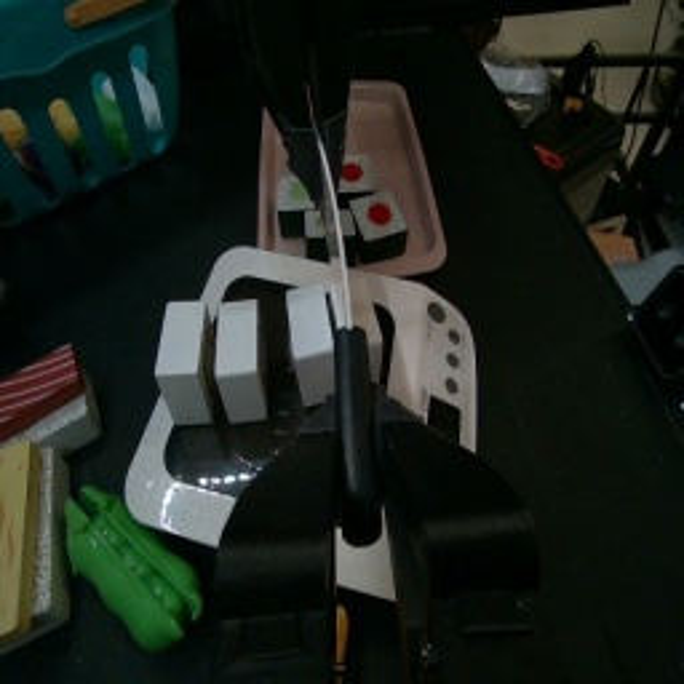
distance camera to the surface at <223, 225> = 0.319 m
the green pea pod at <118, 557> depth value = 0.184 m
camera range to the surface at <260, 281> = 0.259 m
the surface at <108, 444> range from camera = 0.236 m
the surface at <172, 519> depth value = 0.193 m
